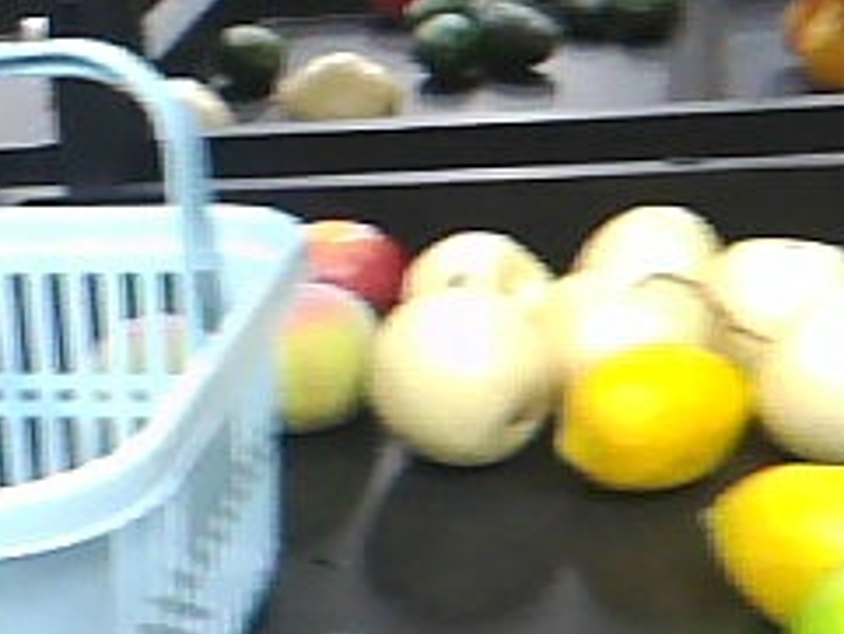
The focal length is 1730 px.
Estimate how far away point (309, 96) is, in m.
1.276
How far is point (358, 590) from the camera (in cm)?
70.8
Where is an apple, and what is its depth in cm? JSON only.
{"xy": [464, 376], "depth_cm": 77.1}
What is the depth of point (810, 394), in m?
0.743
